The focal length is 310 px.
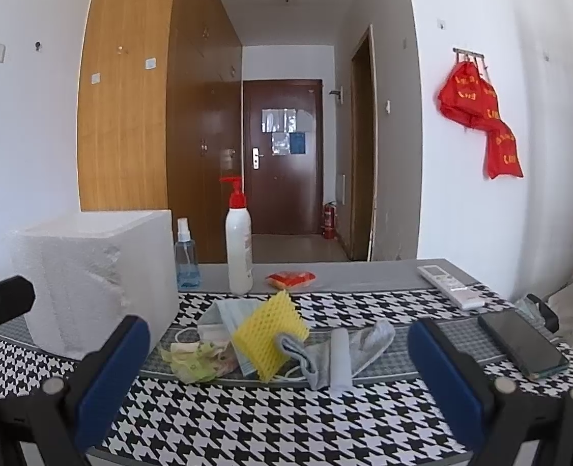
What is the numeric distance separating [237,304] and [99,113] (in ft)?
5.349

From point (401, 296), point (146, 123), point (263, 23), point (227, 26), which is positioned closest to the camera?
point (401, 296)

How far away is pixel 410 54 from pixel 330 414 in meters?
1.651

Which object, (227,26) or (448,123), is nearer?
(448,123)

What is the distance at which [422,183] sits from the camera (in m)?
1.382

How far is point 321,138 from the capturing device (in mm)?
3863

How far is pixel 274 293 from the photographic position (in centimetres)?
53.6

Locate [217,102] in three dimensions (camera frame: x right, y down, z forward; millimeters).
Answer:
(-600, -1142, 2525)

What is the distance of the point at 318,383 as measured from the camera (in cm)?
29.9

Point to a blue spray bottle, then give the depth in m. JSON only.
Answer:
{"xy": [188, 259], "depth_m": 0.549}

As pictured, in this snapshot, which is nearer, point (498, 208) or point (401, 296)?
point (401, 296)

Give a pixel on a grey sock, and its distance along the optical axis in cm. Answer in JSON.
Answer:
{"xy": [372, 345], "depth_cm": 35.3}

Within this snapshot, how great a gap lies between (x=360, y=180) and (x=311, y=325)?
2.605 meters

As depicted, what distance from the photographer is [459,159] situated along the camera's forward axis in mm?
1348

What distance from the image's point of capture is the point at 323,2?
7.852 ft

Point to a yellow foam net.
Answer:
[271,333]

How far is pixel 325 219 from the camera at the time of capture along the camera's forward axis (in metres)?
3.908

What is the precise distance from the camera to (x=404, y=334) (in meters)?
0.385

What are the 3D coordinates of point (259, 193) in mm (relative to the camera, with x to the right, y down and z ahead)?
(-352, -507, 4021)

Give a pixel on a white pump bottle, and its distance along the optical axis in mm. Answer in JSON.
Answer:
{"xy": [240, 249], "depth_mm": 511}

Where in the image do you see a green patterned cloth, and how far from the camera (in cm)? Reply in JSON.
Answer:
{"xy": [196, 362], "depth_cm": 29.5}

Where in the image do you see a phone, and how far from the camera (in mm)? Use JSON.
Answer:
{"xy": [521, 351], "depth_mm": 288}

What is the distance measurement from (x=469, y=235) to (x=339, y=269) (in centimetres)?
116.0
